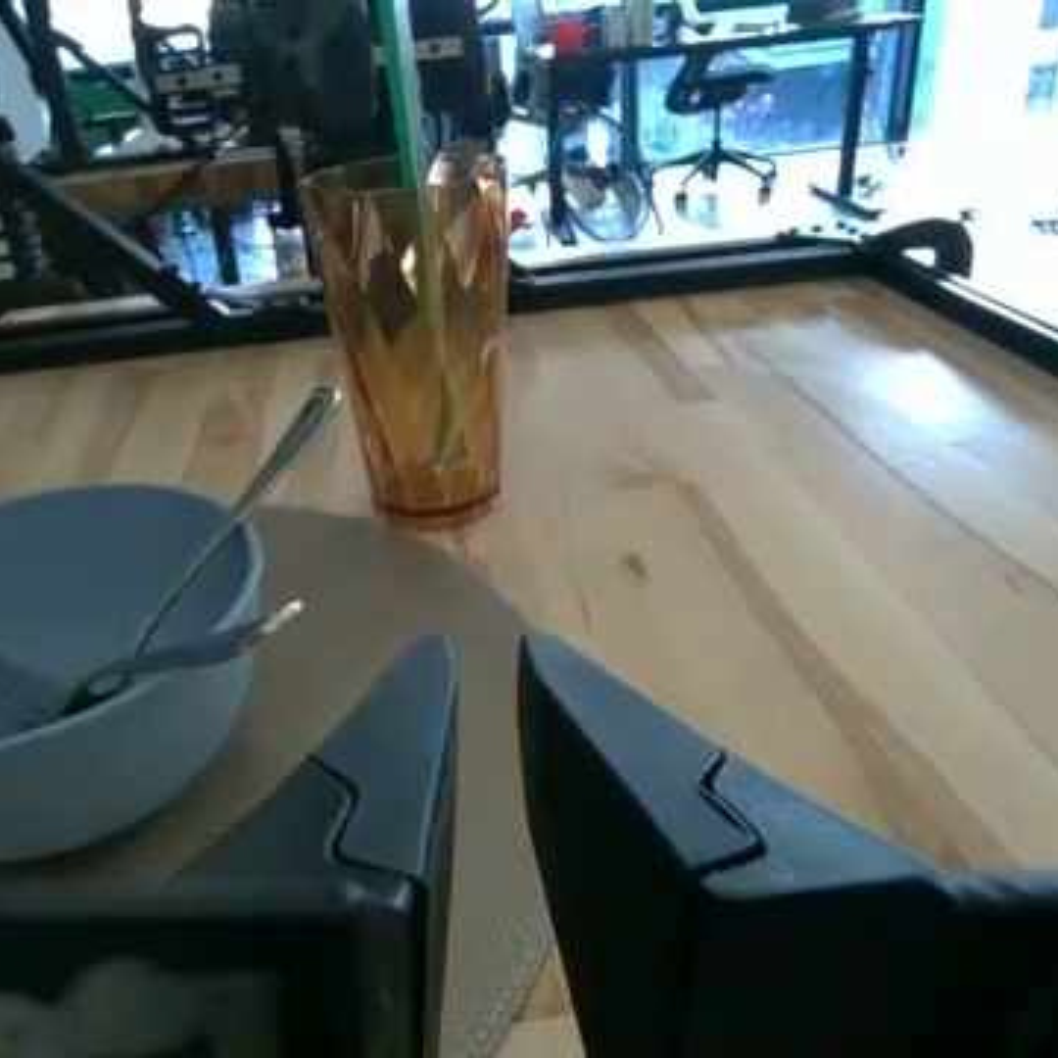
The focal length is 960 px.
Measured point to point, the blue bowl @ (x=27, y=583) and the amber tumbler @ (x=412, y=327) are 18.2 cm apart.
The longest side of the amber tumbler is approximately 15.2 cm.
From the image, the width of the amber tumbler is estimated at 7.1 cm.
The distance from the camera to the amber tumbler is 40.0 cm.
